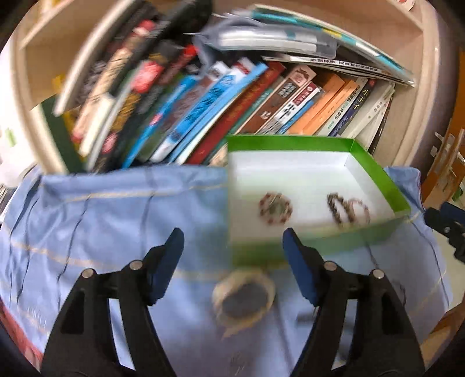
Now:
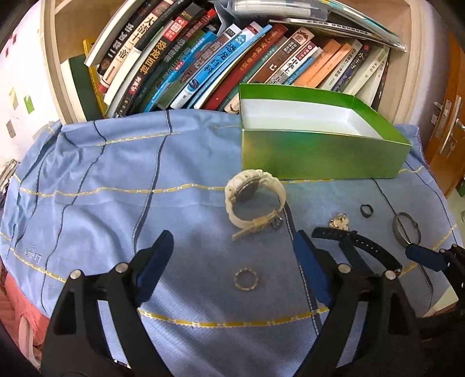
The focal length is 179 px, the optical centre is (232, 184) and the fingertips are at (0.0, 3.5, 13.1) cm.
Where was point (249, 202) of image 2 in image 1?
[237, 294]
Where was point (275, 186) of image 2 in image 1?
[264, 285]
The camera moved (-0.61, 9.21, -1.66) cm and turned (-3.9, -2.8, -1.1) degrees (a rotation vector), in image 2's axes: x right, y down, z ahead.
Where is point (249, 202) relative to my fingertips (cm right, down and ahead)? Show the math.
Same point in image 1: (237, 294)
Lens distortion: too large to triangulate
Depth ≈ 20.0 cm
Right of the camera = (x - centre x) × depth / focal length = (249 - 232) × 20.0 / 179 = 1.9 cm
Down from the camera = (y - centre y) × depth / focal length = (202 - 184) × 20.0 / 179 = 2.0 cm
From the fingertips = (right, down, depth) - fingertips = (1.9, 2.0, 20.0) - (0.0, 3.5, 13.1) = (1.9, -1.5, 6.9) cm
If I closed now, would that point be between the fingertips? no
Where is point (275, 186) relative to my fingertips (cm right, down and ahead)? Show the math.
Same point in image 1: (264, 285)
Lens distortion: too large to triangulate
Depth ≈ 18.6 cm
Right of the camera = (x - centre x) × depth / focal length = (275 - 232) × 18.6 / 179 = 4.5 cm
Down from the camera = (y - centre y) × depth / focal length = (186 - 184) × 18.6 / 179 = 0.2 cm
From the fingertips = (right, down, depth) - fingertips = (4.5, 0.2, 18.6) - (0.0, 3.5, 13.1) = (4.5, -3.3, 5.5) cm
If I closed now, would that point be between the fingertips? no
